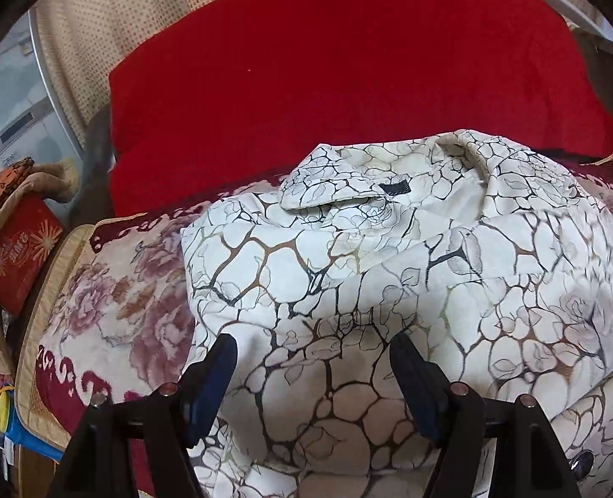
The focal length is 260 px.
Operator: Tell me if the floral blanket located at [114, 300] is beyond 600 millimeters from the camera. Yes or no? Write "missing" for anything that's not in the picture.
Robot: no
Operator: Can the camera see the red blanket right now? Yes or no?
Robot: yes
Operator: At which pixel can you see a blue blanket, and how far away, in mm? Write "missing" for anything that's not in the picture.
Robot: missing
